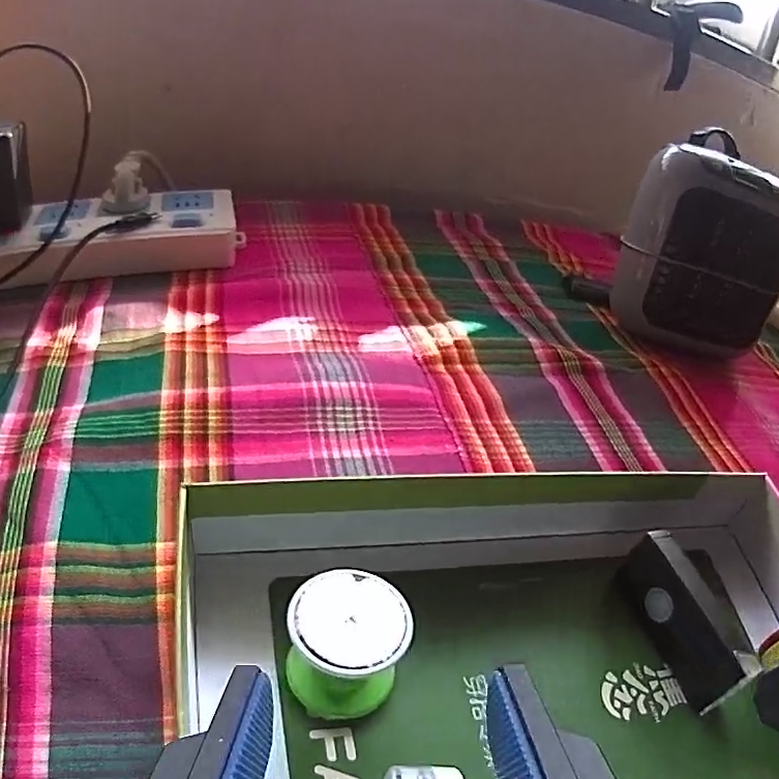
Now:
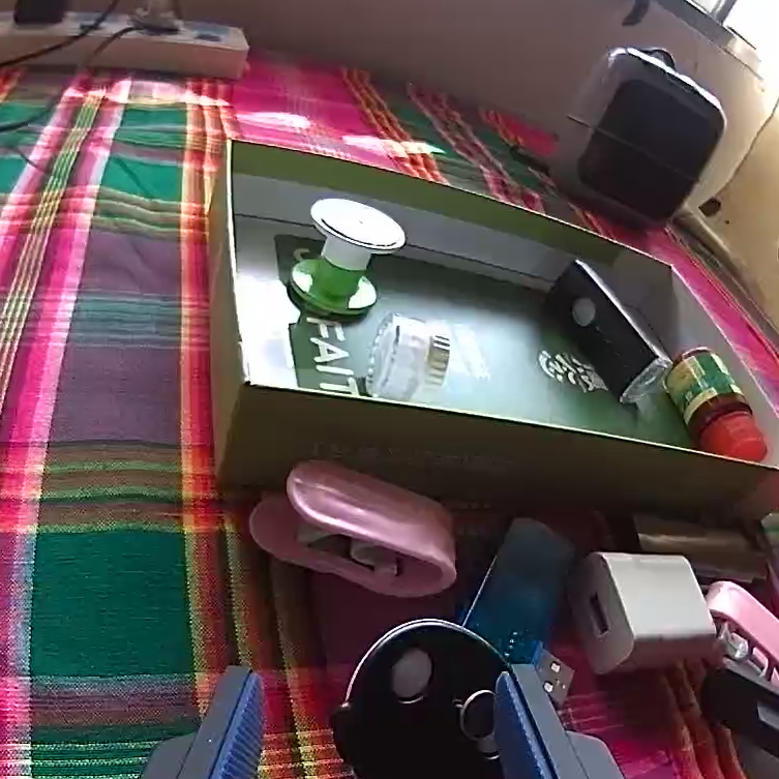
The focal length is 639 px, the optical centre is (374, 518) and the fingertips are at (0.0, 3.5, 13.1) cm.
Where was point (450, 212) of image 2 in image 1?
[484, 501]
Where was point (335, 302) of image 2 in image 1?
[342, 706]
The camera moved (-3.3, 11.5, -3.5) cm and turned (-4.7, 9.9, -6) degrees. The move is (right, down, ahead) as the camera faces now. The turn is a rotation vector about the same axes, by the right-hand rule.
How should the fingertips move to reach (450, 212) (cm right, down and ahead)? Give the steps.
Match in image 1: (484, 501)
Lens distortion: too large to triangulate
Estimated depth ≈ 26.1 cm
Right of the camera ≈ 3.4 cm
Down from the camera ≈ -13.7 cm
Offset = (right, down, depth) - fingertips = (3.4, -13.7, 26.1) - (0.0, 3.5, 13.1) = (3.4, -17.2, 13.0) cm
Between the fingers? no
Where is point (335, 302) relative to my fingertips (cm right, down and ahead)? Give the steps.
Match in image 1: (342, 706)
Lens distortion: small
Without the rotation = (342, 706) rotated by (4.7, -9.9, 6) degrees = (214, 644)
Shift in y = 644 - 302 = 342 px
Pixels from centre = 644 - 518 = 126 px
Depth = (focal length · move down - pixels from centre · move ahead) / shift = (639 · 11.5 - 126 · (-3.5)) / 342 = (7348.5 - (-441)) / 342 = 7789.5 / 342 = 22.8 cm
Right of the camera ≈ -1.5 cm
Down from the camera ≈ -8.0 cm
Offset = (right, down, depth) - fingertips = (-1.5, -8.0, 22.8) - (0.0, 3.5, 13.1) = (-1.5, -11.5, 9.7) cm
Between the fingers? no
